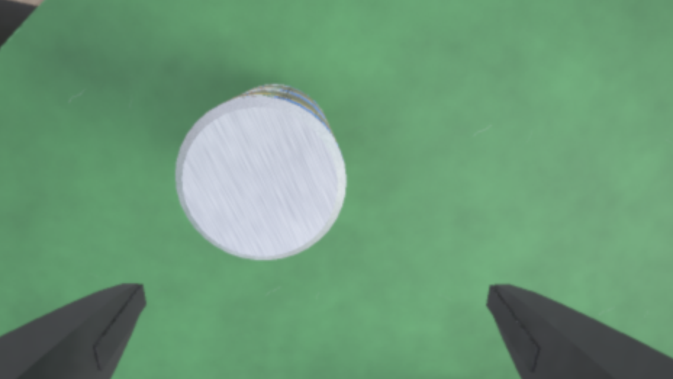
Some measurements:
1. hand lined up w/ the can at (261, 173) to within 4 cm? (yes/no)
yes
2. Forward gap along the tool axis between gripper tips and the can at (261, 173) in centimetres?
7.3 cm
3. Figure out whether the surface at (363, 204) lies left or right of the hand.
right
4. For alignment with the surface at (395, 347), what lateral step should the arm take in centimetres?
right 6.6 cm
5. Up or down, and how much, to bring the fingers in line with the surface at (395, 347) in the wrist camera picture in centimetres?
down 17.3 cm
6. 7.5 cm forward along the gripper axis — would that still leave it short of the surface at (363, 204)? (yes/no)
yes
